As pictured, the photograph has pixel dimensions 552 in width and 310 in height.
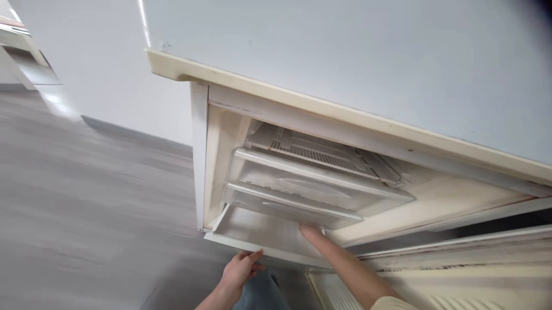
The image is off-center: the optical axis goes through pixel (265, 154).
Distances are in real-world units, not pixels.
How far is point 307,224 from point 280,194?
0.24 metres

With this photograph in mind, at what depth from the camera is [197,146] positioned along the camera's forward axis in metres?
0.22

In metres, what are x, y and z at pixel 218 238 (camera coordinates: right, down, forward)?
(-0.129, 0.305, 0.368)

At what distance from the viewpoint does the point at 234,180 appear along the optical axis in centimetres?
34.7

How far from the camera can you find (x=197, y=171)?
0.899 ft

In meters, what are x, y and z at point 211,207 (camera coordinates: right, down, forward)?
(-0.165, 0.211, 0.413)

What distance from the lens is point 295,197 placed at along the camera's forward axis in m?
0.33

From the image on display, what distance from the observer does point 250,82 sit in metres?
0.09

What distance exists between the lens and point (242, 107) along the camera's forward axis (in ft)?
0.52

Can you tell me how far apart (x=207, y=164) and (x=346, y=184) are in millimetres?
276

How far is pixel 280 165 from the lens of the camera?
258mm

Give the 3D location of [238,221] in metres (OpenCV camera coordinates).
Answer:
(-0.116, 0.390, 0.592)

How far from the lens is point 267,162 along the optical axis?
0.26 m

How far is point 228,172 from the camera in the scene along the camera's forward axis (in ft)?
1.06
